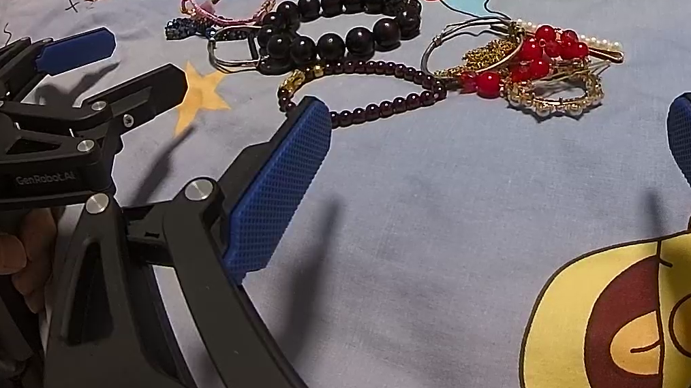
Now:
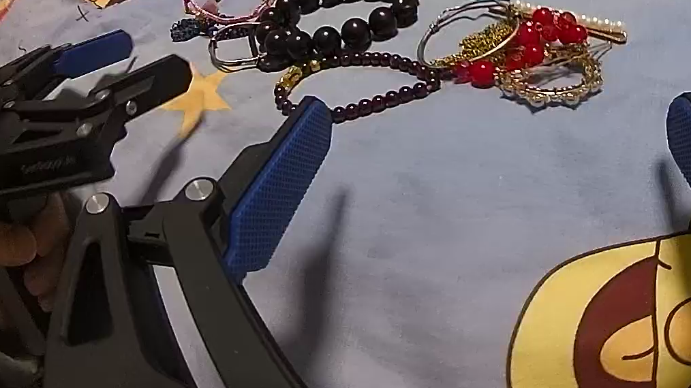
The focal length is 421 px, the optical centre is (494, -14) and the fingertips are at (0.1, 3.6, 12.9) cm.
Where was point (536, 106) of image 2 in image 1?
[542, 116]
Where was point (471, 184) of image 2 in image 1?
[481, 187]
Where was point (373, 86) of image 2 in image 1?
[378, 92]
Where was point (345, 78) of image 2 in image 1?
[349, 84]
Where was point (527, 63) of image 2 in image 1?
[532, 76]
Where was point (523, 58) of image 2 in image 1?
[528, 71]
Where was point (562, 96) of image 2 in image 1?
[566, 106]
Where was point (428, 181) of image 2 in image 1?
[438, 183]
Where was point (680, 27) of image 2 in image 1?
[673, 49]
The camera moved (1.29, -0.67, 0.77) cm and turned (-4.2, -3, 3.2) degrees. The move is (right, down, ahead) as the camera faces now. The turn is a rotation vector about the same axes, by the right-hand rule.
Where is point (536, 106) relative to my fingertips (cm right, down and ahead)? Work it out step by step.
In image 1: (542, 116)
Lens distortion: small
Without the rotation = (542, 116) rotated by (4.2, 3, -3.2) degrees = (570, 80)
Disparity in x = 570 − 536 = 34 px
Pixels from centre = 570 − 494 = 76 px
Depth = (focal length × move right − pixels from centre × move ahead) / disparity = (421 × 1.29 − 76 × 0.77) / 34 = (543.09 − 58.52) / 34 = 484.57 / 34 = 14.3 cm
Right of the camera ≈ 1.5 cm
Down from the camera ≈ 4.2 cm
Offset = (right, down, depth) − fingertips = (1.5, 4.2, 14.3) − (0.1, 3.6, 12.9) = (1.4, 0.6, 1.4) cm
Between the fingers? maybe
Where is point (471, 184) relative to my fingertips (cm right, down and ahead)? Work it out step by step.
In image 1: (481, 187)
Lens distortion: noticeable, but triangulation still works here
Without the rotation = (481, 187) rotated by (4.2, 3, -3.2) degrees = (513, 150)
Disparity in x = 513 − 471 = 42 px
Pixels from centre = 513 − 494 = 19 px
Depth = (focal length × move right − pixels from centre × move ahead) / disparity = (421 × 1.29 − 19 × 0.77) / 42 = (543.09 − 14.63) / 42 = 528.46 / 42 = 12.6 cm
Right of the camera ≈ -0.7 cm
Down from the camera ≈ 6.5 cm
Offset = (right, down, depth) − fingertips = (-0.7, 6.5, 12.6) − (0.1, 3.6, 12.9) = (-0.8, 2.9, -0.3) cm
Between the fingers? no
